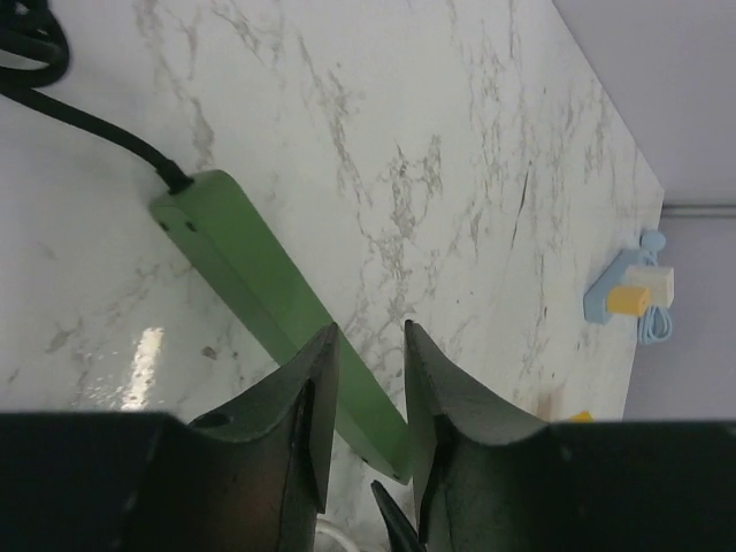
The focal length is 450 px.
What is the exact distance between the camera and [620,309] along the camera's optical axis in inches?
23.82

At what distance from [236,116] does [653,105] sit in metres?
0.606

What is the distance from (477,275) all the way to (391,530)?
247mm

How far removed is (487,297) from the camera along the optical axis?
0.451 metres

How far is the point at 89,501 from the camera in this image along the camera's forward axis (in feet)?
0.099

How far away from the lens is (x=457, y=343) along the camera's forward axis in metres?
0.421

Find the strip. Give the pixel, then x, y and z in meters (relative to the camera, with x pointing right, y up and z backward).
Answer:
(247,270), at (-0.061, 0.003, -0.216)

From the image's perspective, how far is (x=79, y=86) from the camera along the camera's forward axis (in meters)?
0.198

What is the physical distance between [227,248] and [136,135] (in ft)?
0.240

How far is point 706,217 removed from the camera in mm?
859

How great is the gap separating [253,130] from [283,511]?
23.4 centimetres

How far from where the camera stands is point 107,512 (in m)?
0.030

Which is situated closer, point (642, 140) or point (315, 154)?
point (315, 154)

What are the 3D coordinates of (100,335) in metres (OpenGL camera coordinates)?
(-0.131, -0.028, -0.214)

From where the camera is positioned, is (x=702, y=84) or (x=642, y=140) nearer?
(x=702, y=84)

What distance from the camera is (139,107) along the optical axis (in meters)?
0.216

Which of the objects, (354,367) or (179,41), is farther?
(354,367)

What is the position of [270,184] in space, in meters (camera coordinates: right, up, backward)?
(-0.062, 0.056, -0.270)
